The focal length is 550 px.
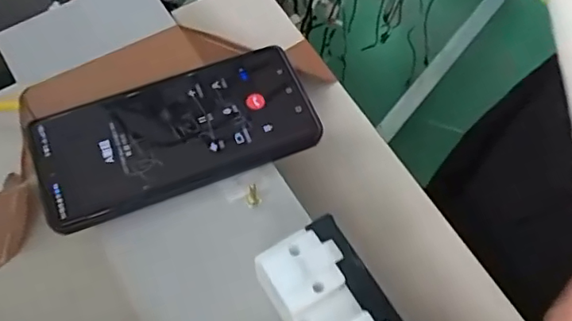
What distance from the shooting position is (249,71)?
35.5cm

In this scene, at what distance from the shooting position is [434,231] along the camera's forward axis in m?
0.401

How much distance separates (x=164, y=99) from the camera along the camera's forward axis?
13.49 inches

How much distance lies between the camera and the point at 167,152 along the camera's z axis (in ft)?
1.070

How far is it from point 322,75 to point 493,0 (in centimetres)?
129.6

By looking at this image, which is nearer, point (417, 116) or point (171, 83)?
point (171, 83)

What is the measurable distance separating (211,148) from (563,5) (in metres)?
0.220

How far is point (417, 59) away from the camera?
1545 millimetres

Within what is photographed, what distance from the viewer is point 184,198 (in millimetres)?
327

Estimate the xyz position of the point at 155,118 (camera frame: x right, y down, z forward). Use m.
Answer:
(-0.079, -0.025, 0.336)

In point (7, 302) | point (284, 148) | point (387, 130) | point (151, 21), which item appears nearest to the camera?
point (284, 148)

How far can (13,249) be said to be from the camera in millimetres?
391

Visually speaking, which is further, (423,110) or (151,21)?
(423,110)

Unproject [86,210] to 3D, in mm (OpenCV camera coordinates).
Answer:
(-112, 28, 310)

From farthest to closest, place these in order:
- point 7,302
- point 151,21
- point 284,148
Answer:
point 151,21, point 7,302, point 284,148

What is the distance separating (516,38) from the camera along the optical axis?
61.88 inches

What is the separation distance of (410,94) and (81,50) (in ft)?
3.806

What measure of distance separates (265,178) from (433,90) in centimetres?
122.9

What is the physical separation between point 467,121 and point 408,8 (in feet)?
1.158

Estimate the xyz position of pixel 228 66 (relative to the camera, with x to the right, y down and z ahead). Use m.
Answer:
(-0.037, -0.061, 0.357)

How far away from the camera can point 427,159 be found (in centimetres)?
147.6

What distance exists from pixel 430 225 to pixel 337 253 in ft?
0.530

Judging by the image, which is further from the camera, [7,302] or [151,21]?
[151,21]
